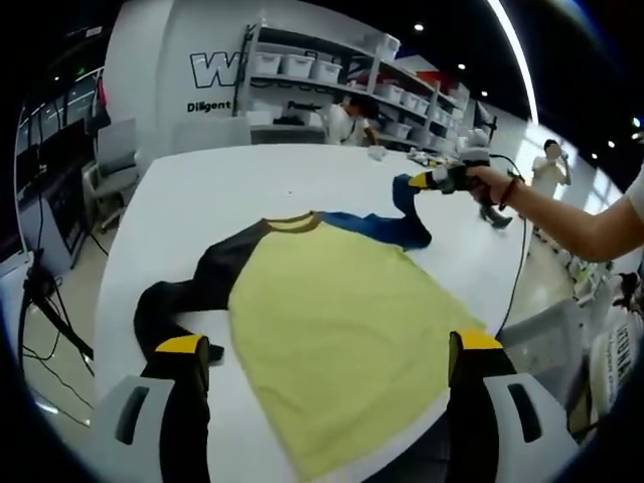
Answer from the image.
**Tell me the distance from the camera to pixel (x=189, y=138). Use mm. No need to be exact. Answer in JSON.**
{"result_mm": 828}

**Depth reading at pixel (x=146, y=212)? Use mm. No need to be exact. Answer in JSON.**
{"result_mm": 387}

**I'd like the distance from the camera to pixel (x=330, y=79). Use mm. No need to be exact. Answer in JSON.**
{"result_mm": 1902}

**Pixel (x=438, y=141): how much farther than pixel (x=294, y=306)? Use mm. No need to be exact. Answer in JSON.**
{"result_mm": 3463}

**What's the camera's distance to pixel (x=250, y=64)? Use mm. No need to be exact. Answer in JSON.**
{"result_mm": 1345}

